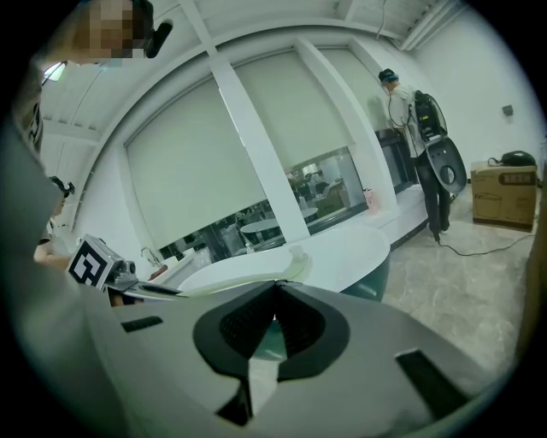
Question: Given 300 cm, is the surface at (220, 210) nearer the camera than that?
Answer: yep

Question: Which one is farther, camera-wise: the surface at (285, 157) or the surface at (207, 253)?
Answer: the surface at (207, 253)

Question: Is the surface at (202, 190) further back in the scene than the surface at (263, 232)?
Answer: nope

